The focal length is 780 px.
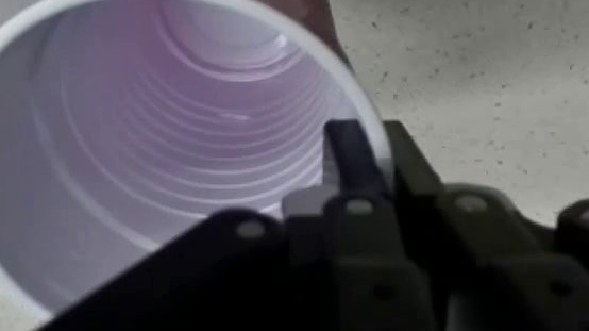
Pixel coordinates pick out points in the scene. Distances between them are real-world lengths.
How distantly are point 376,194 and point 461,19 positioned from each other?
24.1 centimetres

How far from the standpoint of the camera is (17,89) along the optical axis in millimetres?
171

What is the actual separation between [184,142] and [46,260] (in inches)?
2.42

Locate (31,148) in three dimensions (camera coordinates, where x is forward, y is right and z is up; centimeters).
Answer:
(18.0, -6.2, 0.4)

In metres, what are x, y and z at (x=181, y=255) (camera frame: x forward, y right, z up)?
(0.113, -0.017, -0.013)

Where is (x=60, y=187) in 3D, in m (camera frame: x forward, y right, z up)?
(0.188, -0.058, -0.006)

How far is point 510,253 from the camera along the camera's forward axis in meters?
0.112

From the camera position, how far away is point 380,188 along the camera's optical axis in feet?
0.457

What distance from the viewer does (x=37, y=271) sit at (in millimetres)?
173

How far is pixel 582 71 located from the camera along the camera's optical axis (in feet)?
1.227

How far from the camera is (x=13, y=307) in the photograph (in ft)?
1.492

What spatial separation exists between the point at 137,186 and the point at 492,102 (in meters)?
0.226

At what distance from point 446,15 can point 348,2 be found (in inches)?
1.77

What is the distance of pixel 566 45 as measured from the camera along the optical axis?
1.198ft

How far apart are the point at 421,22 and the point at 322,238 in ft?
0.828

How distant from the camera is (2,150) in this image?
0.552ft

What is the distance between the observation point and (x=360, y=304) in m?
0.096
